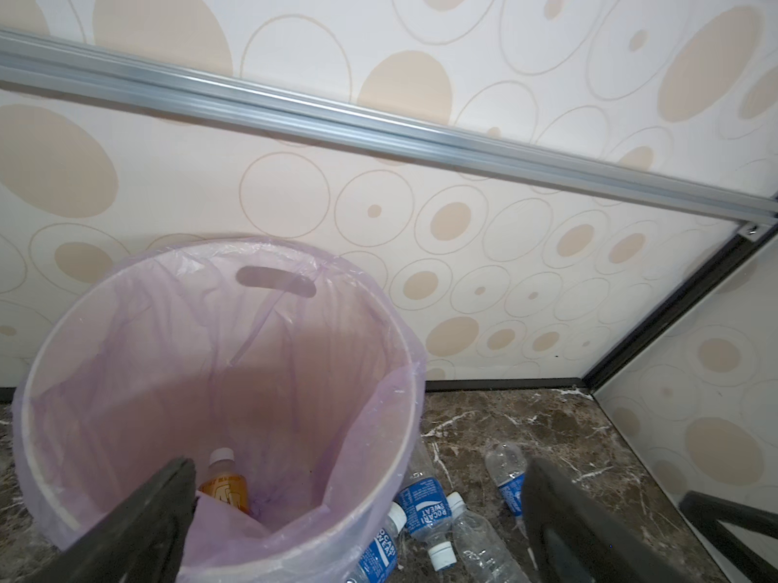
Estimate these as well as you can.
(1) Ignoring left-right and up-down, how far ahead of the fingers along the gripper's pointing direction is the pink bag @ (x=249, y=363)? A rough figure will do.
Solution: 0.28 meters
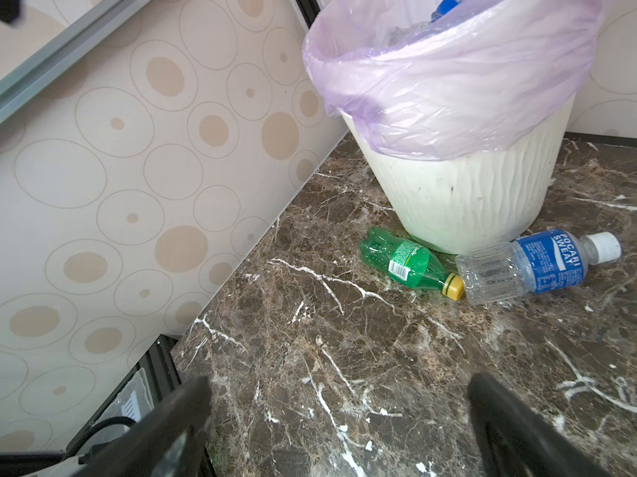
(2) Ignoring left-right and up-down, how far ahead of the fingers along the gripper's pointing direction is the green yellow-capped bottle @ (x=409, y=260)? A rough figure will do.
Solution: 0.25 meters
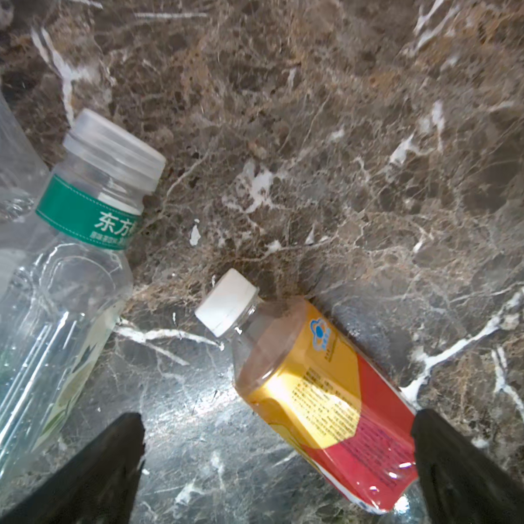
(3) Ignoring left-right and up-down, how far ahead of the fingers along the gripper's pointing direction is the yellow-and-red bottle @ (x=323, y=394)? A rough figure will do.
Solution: 0.03 meters
